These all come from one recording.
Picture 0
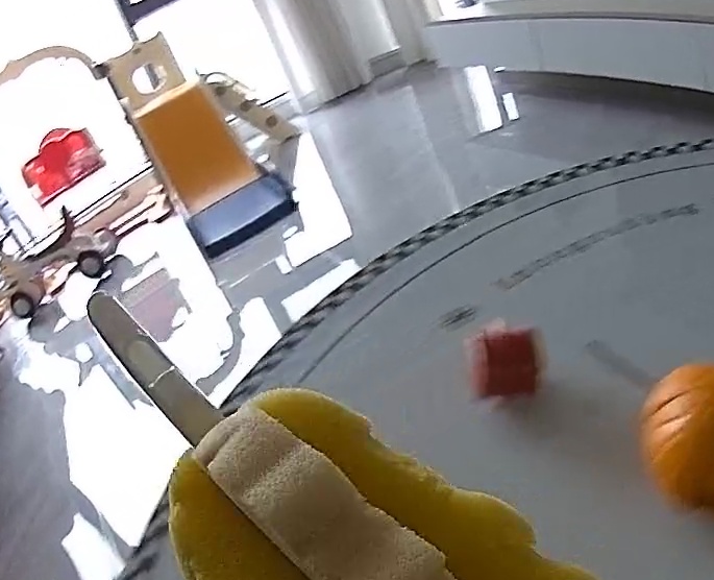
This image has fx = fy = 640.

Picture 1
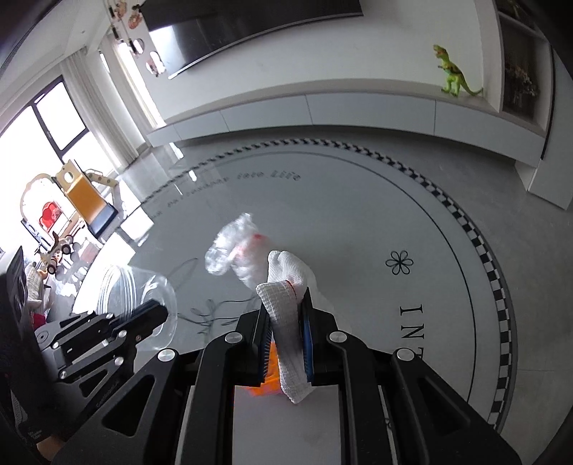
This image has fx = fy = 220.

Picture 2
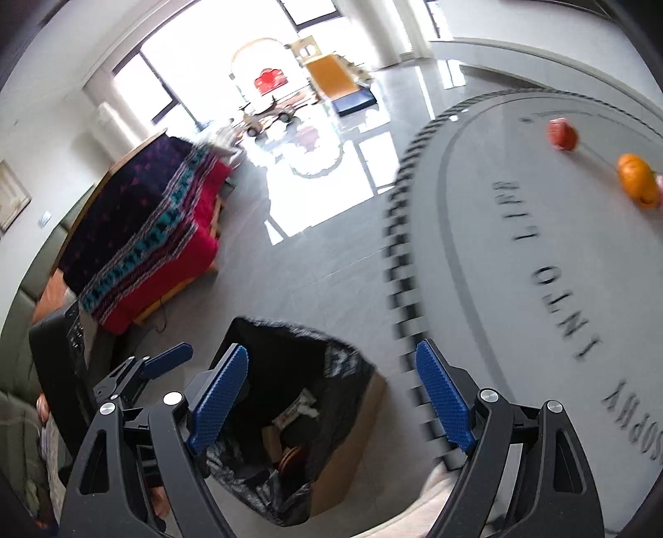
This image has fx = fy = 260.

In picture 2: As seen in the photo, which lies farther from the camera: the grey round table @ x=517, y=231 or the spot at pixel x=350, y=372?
the spot at pixel x=350, y=372
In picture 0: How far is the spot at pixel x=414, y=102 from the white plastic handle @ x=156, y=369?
around 9.1 feet
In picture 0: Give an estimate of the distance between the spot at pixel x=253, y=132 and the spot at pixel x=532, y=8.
around 4.8 feet
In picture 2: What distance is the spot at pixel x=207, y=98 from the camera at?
around 7.3 feet
